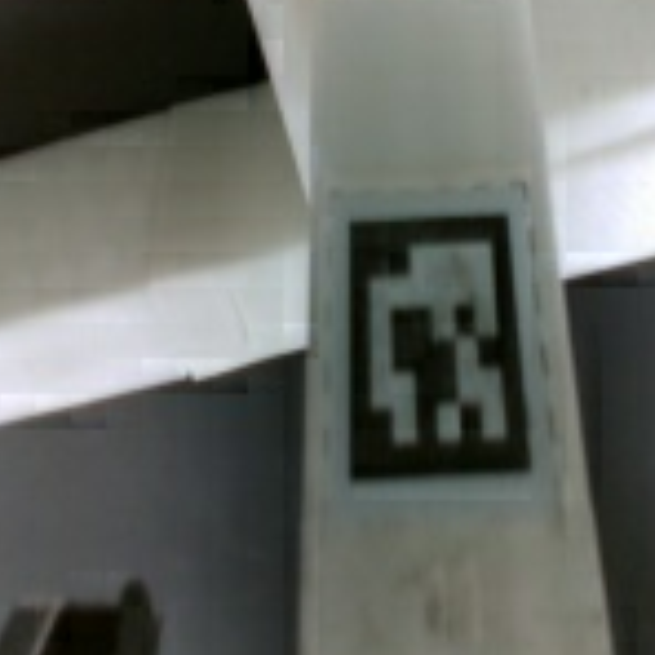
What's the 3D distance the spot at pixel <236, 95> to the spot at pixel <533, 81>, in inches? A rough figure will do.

3 inches

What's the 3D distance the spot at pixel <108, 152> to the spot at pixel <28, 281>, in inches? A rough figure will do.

1 inch

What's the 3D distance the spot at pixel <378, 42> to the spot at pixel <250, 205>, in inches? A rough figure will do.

3 inches

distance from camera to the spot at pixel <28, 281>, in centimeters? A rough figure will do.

16 centimeters

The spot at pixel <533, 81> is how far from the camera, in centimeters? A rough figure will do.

9 centimeters

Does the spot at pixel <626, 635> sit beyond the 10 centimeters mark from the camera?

yes

